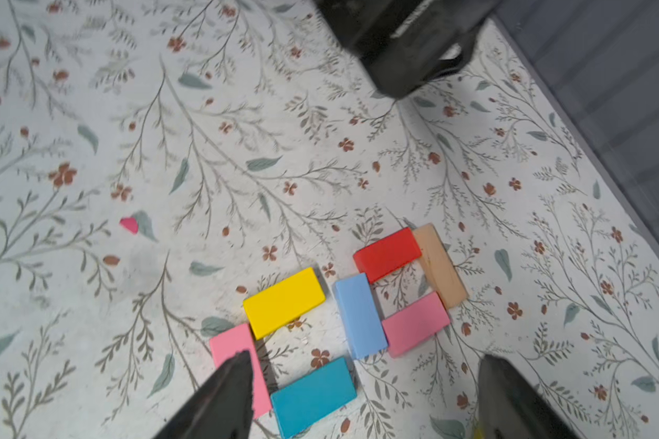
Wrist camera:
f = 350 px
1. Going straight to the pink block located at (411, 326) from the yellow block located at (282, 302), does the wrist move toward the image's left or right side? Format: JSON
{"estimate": "right"}
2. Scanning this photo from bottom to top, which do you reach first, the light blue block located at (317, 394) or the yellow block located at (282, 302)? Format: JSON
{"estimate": "the light blue block"}
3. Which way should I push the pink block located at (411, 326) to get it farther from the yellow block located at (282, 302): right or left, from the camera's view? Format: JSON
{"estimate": "right"}
